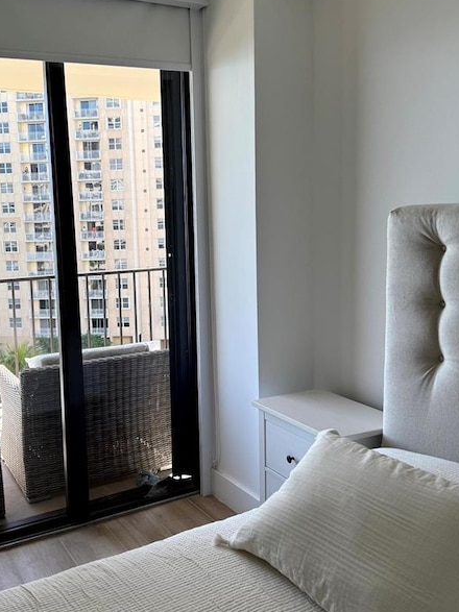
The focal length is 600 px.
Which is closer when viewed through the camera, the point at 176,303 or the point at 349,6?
the point at 349,6

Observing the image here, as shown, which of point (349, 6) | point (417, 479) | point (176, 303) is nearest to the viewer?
point (417, 479)

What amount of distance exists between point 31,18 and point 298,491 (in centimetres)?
208

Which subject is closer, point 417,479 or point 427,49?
point 417,479

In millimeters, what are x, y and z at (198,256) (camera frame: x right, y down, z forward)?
(-152, -241, 2926)

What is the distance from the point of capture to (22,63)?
2.45 metres

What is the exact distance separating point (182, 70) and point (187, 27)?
0.64 feet

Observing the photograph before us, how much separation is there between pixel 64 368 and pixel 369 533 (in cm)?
172

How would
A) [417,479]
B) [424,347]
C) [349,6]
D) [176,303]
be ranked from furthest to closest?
[176,303], [349,6], [424,347], [417,479]

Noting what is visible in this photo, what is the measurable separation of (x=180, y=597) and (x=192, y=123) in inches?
82.5

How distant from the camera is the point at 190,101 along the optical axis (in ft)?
9.26

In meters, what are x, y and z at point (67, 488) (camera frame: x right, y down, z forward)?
(-0.76, 0.86, 2.82)

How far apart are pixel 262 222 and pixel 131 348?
3.03 feet

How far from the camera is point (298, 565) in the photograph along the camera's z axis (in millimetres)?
1458

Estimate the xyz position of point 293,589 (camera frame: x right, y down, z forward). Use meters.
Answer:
(0.15, 0.67, 1.46)

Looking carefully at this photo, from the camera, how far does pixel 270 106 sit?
8.30 feet

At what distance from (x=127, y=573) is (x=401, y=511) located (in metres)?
0.68

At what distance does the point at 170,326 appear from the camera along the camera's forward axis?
3007mm

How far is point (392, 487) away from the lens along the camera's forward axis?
1485 millimetres

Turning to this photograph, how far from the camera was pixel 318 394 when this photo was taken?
2673 millimetres

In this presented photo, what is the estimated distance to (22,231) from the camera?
2564mm

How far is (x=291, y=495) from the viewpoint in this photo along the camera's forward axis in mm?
1597
